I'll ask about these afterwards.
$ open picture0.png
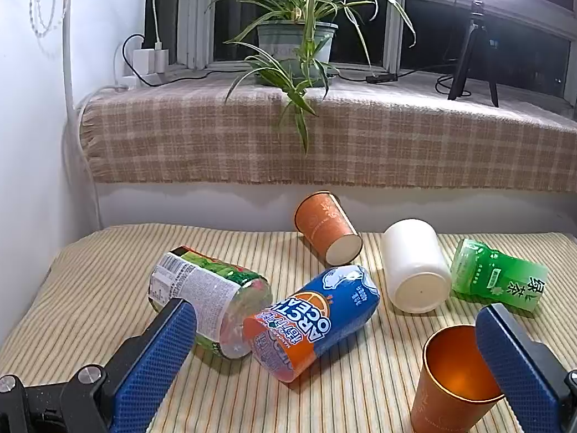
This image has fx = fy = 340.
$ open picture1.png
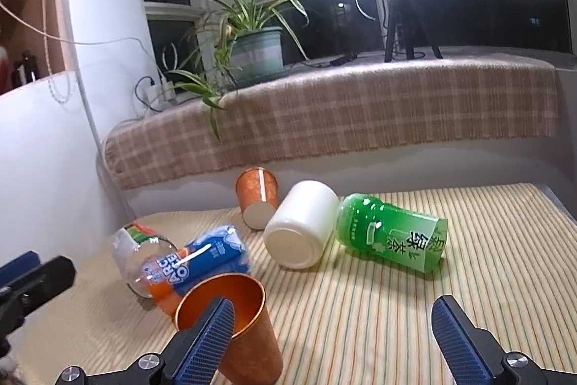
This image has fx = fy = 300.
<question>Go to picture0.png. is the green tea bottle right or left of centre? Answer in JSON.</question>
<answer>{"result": "right"}</answer>
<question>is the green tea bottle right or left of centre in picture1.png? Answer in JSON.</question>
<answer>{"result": "right"}</answer>
